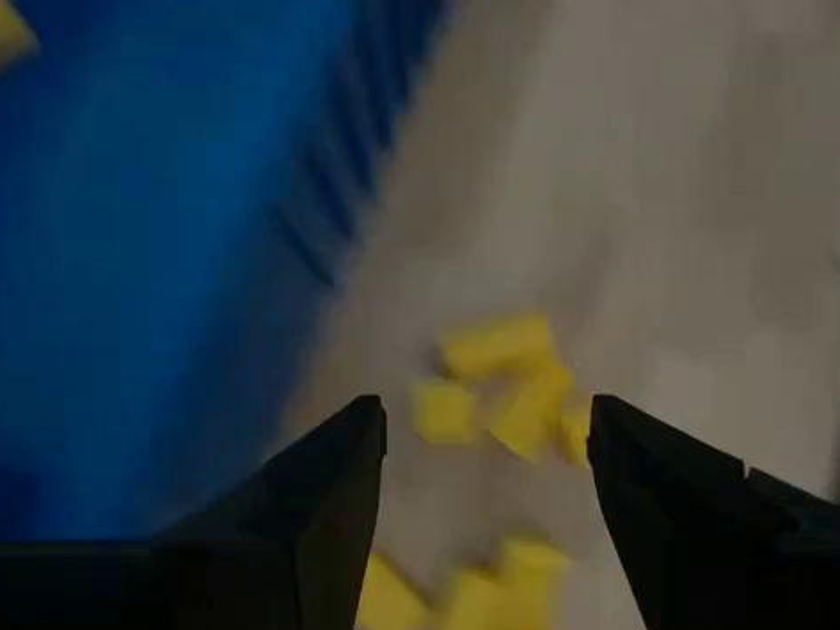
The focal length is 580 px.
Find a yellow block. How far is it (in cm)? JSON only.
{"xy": [507, 346], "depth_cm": 31.8}
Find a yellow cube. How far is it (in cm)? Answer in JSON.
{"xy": [475, 593], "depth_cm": 29.6}
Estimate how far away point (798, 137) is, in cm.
37.0
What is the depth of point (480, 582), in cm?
29.9
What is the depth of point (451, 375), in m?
0.34
